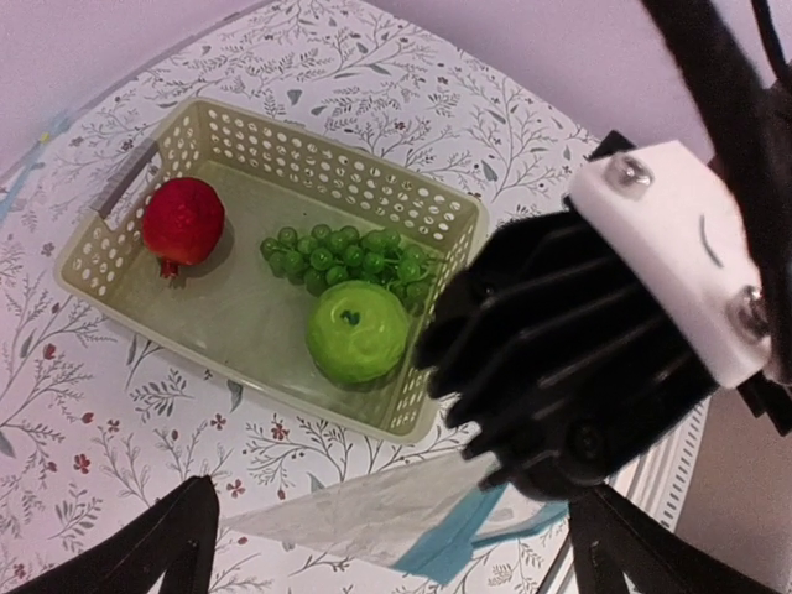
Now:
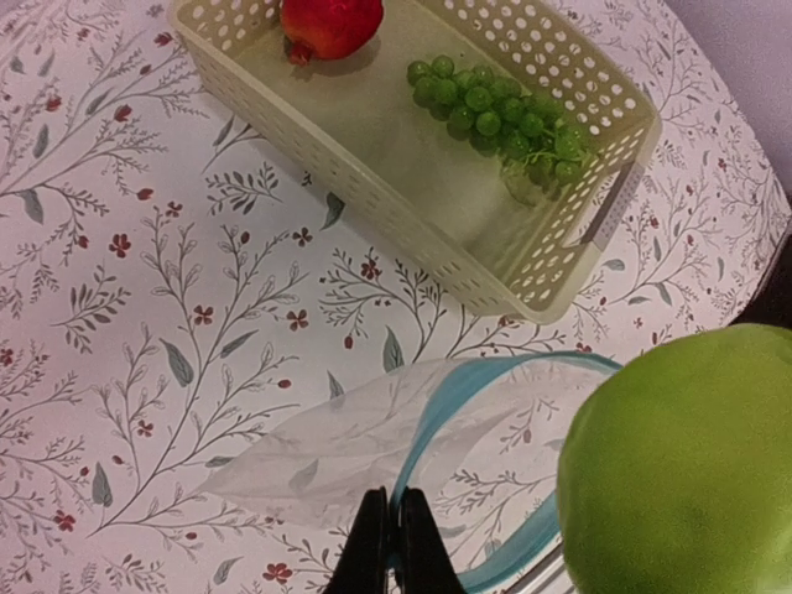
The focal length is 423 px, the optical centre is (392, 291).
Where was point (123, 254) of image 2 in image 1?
[86, 470]
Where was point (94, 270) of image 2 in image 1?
[68, 487]
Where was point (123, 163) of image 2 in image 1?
[62, 396]
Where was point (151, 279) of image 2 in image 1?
[114, 485]
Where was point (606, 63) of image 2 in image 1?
[421, 181]
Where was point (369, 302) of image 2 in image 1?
[287, 458]
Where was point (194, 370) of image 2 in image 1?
hidden
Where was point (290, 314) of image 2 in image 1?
[228, 486]
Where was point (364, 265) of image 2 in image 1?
[273, 430]
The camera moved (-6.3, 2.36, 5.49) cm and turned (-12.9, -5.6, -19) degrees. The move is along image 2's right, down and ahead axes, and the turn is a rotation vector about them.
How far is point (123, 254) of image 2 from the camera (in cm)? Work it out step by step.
Same point in image 1: (86, 470)
Lens distortion: too large to triangulate
Depth by eye ≈ 24.6 cm
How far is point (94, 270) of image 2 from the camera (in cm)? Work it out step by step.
Same point in image 1: (68, 487)
Lens distortion: too large to triangulate
Depth by eye ≈ 24.0 cm
